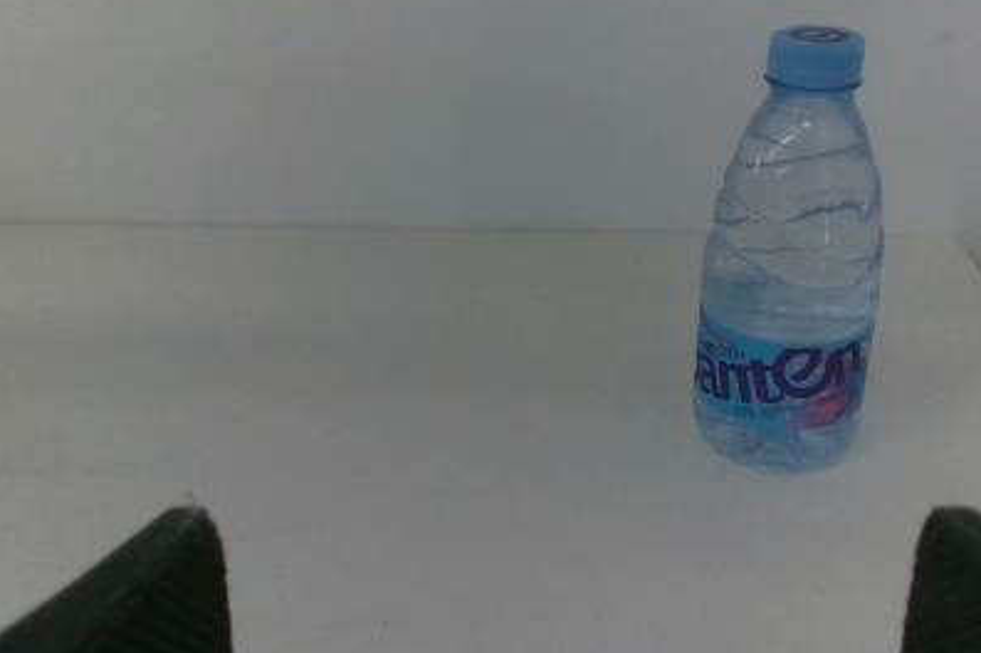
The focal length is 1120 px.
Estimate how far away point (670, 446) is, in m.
0.465
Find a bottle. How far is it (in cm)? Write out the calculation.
Pixel: (791, 260)
Edge pixels: (774, 471), (811, 27)
Apparent span = √((811 - 774)² + (471 - 27)²) = 446 px
Real span ≈ 17.0 cm
Distance = focal length · real span / apparent span = 1120 · 17.0 / 446 = 42.7 cm
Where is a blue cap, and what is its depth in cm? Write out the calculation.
Pixel: (814, 50)
Edge pixels: (769, 56), (861, 56)
Apparent span = 861 - 769 = 92 px
Real span ≈ 3.0 cm
Distance = focal length · real span / apparent span = 1120 · 3.0 / 92 = 36.5 cm
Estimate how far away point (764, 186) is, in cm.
40.0
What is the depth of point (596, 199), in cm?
64.2
